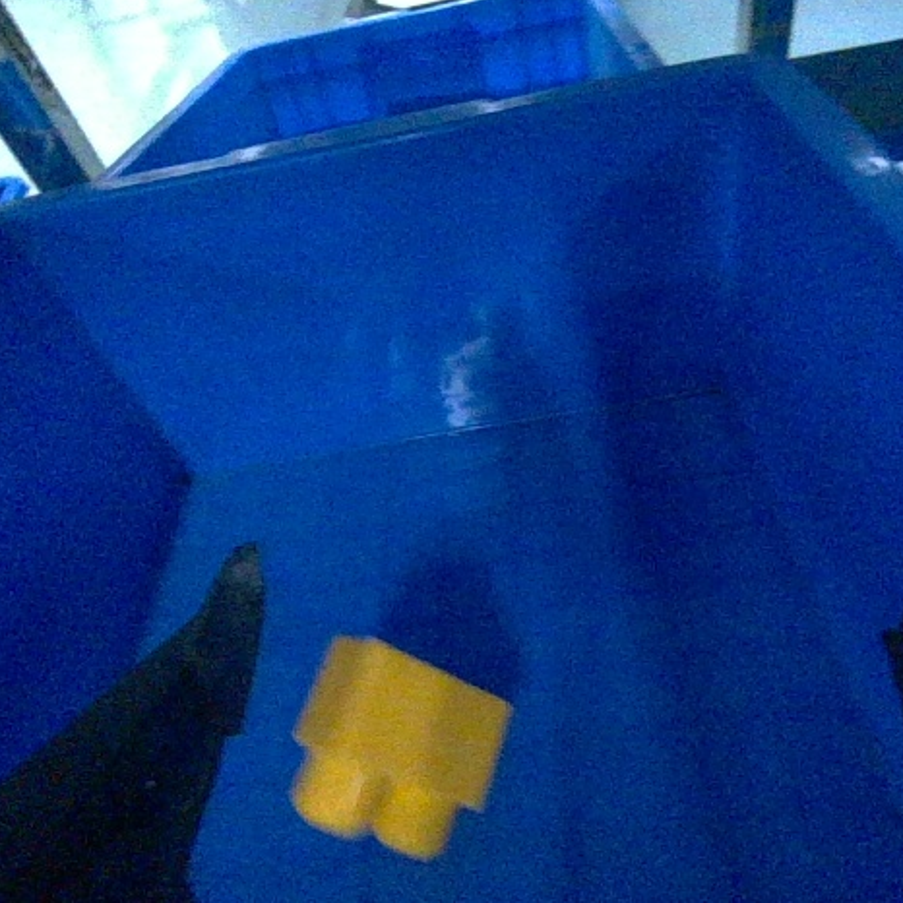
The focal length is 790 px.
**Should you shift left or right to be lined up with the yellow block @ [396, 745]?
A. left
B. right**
A

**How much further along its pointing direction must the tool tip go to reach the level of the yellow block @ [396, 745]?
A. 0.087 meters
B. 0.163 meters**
A

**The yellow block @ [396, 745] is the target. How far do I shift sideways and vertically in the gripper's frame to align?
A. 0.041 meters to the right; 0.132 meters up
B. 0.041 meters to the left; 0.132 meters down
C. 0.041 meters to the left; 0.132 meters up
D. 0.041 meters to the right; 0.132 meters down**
B

